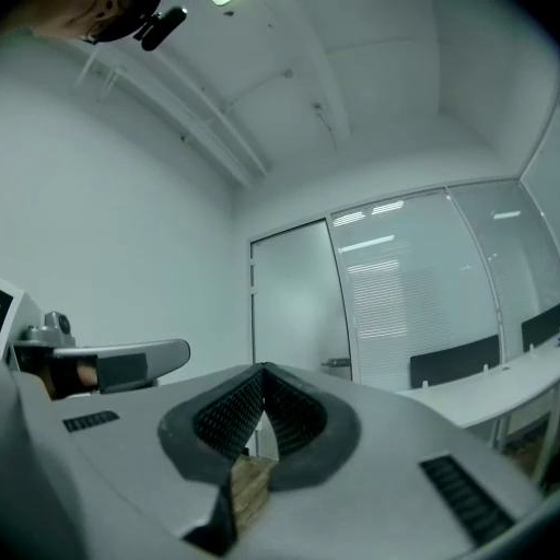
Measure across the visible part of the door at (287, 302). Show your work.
Physical size ≈ 88.3 cm
Edges: (251, 305), (342, 298)
Size in the image = sqrt((342 - 251)^2 + (305 - 298)^2) = 91 px
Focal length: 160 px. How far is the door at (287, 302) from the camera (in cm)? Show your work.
Depth = focal length * physical size / size in the image = 160 * 88.3 / 91 = 155.3 cm
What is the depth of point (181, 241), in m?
1.347
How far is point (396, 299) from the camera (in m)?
1.125
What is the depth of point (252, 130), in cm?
164.0
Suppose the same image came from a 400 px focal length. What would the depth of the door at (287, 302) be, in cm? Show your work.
Depth = focal length * physical size / size in the image = 400 * 88.3 / 91 = 388.1 cm
